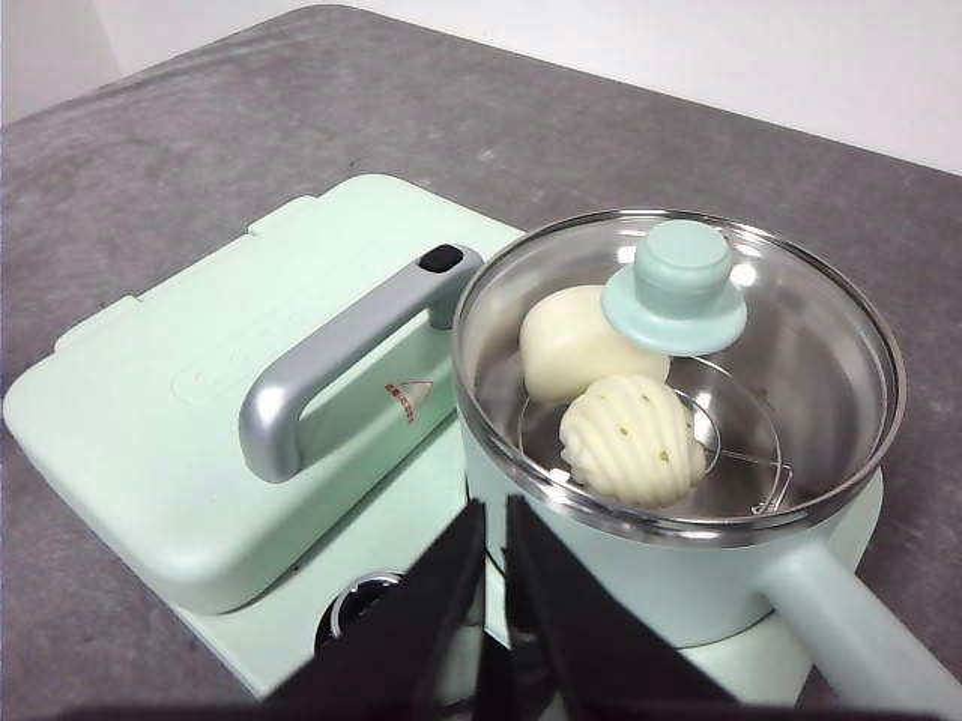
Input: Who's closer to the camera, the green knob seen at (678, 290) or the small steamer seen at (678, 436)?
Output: The green knob is closer to the camera.
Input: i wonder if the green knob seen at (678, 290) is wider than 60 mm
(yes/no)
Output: no
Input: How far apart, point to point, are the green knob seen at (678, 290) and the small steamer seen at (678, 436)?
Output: It comes to 61 mm.
